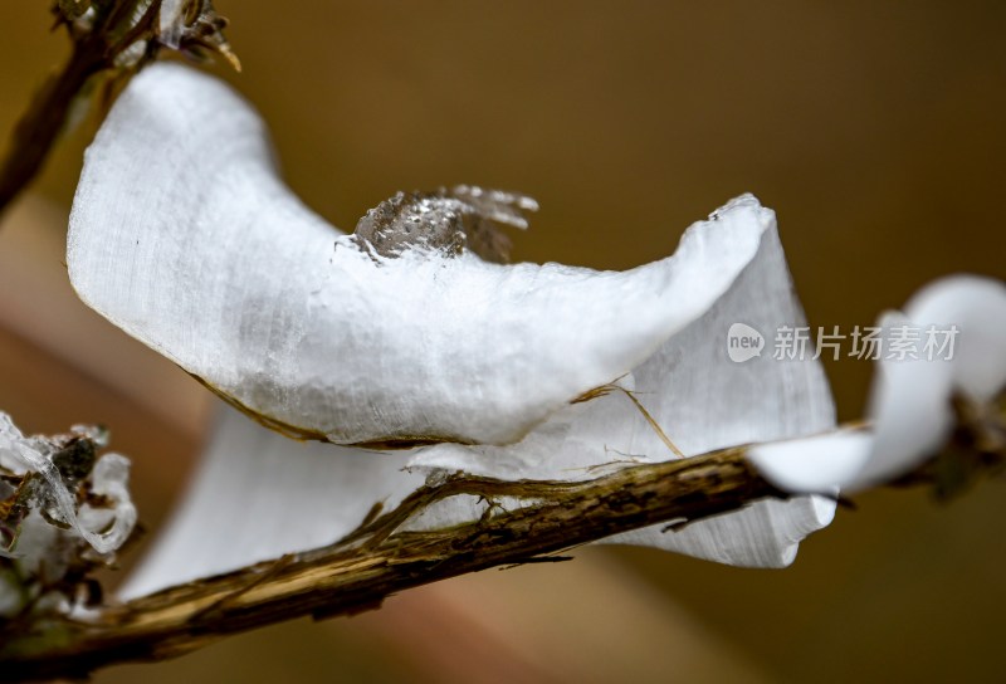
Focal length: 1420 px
Q: Estimate the actual length of the white frost ribbon located at [413, 347]. Roughly is fine.
A: 6 cm.
Q: For this image, determine the depth of the white frost ribbon located at [413, 347]. Roughly is fine.
A: I'd estimate 11 cm.
